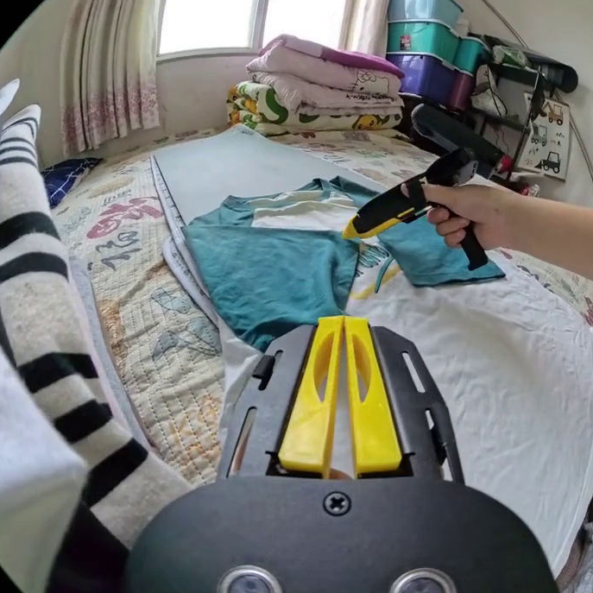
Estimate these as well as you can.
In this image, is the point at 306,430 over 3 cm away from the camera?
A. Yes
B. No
A. Yes
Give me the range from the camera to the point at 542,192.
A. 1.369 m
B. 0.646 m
A. 1.369 m
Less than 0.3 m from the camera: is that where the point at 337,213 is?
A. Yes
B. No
B. No
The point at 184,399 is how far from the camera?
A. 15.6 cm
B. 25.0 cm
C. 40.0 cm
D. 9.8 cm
B. 25.0 cm
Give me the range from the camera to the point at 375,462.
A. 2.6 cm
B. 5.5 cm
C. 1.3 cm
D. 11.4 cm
B. 5.5 cm
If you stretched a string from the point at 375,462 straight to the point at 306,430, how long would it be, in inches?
0.9 in.
